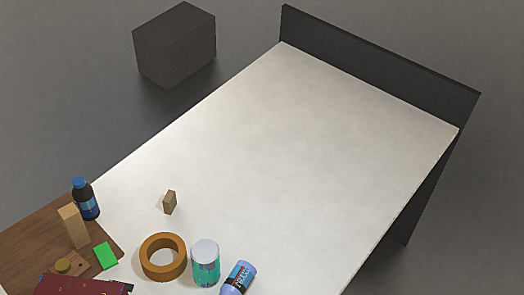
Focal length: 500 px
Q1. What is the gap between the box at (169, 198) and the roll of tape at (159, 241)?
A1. Approx. 8.1 cm

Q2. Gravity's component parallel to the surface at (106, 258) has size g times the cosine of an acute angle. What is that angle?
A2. Approx. 90 deg

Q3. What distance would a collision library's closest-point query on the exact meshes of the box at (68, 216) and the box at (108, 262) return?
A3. Approx. 2.4 cm

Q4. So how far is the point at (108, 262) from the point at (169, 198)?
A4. Approx. 21.4 cm

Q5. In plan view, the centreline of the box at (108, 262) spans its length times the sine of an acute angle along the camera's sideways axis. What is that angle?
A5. Approx. 37 deg

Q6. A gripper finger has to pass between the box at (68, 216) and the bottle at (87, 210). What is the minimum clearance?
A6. Approx. 3.4 cm

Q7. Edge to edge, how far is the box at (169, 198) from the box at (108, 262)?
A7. Approx. 16.1 cm

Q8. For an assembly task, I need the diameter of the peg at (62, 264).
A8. Approx. 3.4 cm

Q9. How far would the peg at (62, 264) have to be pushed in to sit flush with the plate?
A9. Approx. 1.7 cm

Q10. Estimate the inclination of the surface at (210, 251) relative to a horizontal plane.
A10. Approx. 0 deg

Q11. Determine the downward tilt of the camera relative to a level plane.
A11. Approx. 48 deg

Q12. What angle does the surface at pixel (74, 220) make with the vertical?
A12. Approx. 0 deg

